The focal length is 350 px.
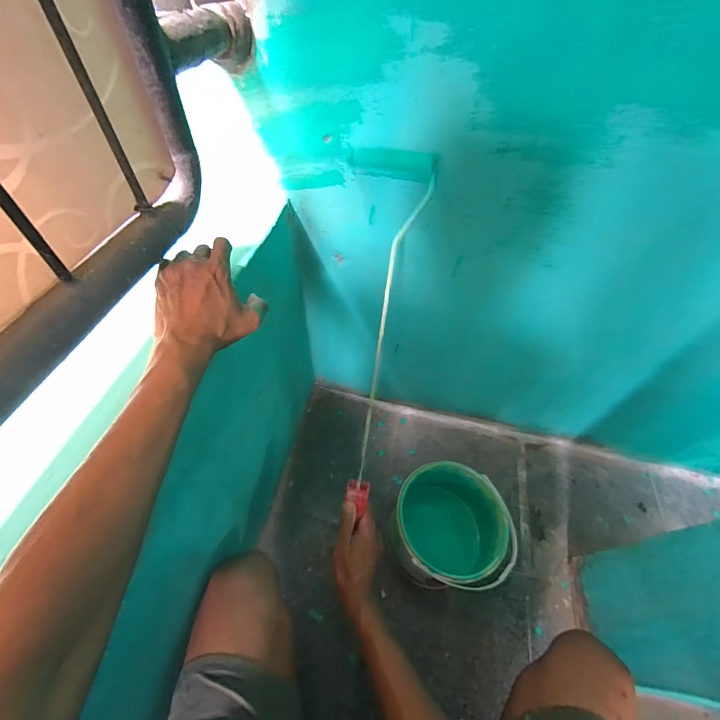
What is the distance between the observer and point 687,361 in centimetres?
60.4

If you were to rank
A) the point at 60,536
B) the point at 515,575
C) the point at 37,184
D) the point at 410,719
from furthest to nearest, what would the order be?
1. the point at 515,575
2. the point at 410,719
3. the point at 37,184
4. the point at 60,536

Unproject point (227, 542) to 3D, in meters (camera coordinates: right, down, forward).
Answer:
(-0.206, 0.285, 0.546)

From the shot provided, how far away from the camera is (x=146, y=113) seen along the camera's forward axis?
0.299m

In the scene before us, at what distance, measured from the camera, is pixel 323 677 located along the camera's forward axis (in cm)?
58.8

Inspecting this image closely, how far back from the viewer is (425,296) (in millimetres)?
620

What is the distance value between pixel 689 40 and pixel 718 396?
2.093 ft

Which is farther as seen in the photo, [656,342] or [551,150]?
[656,342]

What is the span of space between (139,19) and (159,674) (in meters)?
0.660

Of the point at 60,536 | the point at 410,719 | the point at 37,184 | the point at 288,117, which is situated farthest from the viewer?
the point at 288,117

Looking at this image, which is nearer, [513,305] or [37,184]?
[37,184]

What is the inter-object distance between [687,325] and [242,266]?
685 mm

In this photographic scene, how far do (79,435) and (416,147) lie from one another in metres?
0.475

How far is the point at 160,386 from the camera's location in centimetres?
27.7

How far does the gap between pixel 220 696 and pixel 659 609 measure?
0.594m

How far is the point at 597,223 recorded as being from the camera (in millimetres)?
463

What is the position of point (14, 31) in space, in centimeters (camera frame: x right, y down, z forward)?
(-20.8, -19.9, 21.2)

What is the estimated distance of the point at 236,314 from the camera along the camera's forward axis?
1.174 feet

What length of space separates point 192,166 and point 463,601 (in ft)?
2.684

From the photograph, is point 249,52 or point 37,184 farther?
point 249,52

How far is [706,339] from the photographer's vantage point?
1.853 ft

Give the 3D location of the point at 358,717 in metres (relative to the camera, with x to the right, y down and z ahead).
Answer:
(-0.002, 0.580, 0.565)

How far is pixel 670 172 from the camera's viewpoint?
403 millimetres
